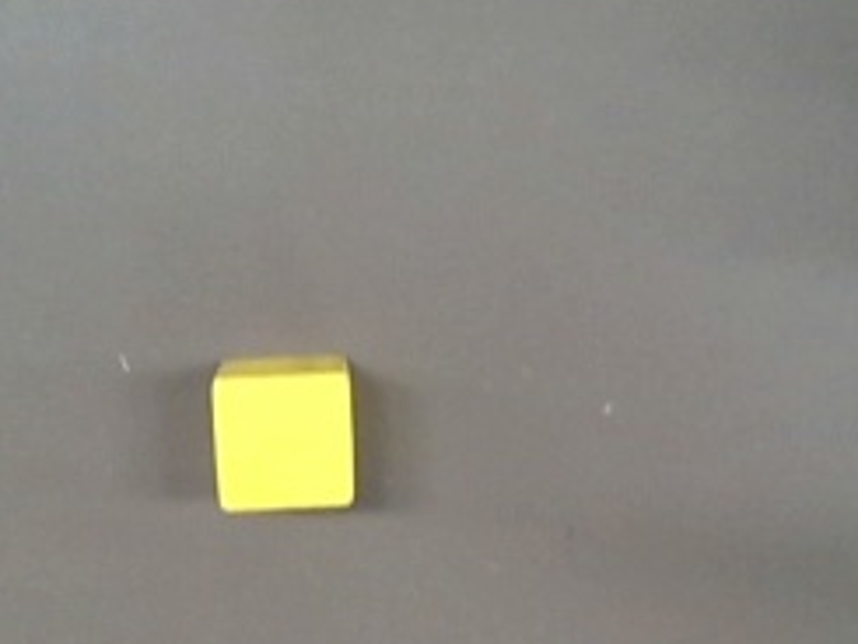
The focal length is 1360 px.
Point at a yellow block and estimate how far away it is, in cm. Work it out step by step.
Pixel: (285, 446)
Edge pixels: (283, 358), (283, 509)
Size in pixels = 509 - 358 = 151 px
Actual size ≈ 5.5 cm
Depth = focal length * actual size / size in pixels = 1360 * 5.5 / 151 = 49.5 cm
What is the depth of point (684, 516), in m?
0.551
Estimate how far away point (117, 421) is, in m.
0.538
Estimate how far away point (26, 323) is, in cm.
52.7
